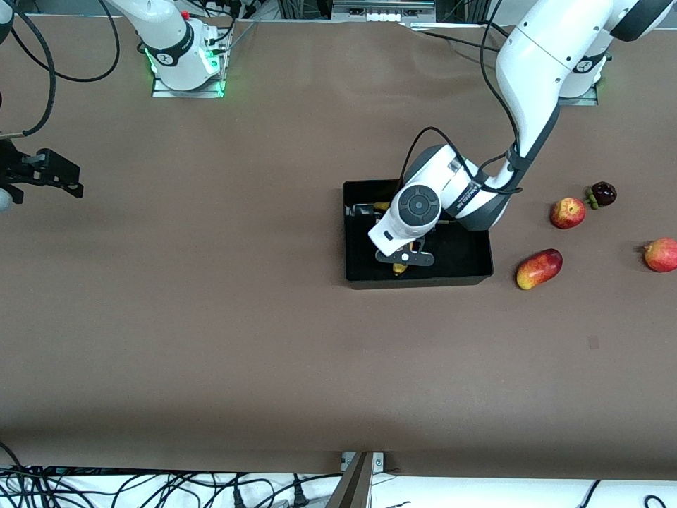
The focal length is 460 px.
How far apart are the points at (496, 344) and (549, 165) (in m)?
0.491
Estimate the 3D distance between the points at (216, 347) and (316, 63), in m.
0.805
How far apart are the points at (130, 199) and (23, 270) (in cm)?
29.2
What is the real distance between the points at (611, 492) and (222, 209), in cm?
107.8
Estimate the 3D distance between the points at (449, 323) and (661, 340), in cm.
48.1
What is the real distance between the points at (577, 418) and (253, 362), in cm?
71.8
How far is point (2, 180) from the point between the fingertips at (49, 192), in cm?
7.2
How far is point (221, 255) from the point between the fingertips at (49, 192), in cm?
44.2
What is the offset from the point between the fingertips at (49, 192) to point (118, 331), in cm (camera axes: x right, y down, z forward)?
-9.0, 26.9, 35.3
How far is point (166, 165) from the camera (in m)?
1.189
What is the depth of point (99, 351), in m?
1.037
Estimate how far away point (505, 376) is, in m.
1.016
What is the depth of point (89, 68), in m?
1.293
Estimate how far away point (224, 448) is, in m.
0.970
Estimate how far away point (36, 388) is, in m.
1.009
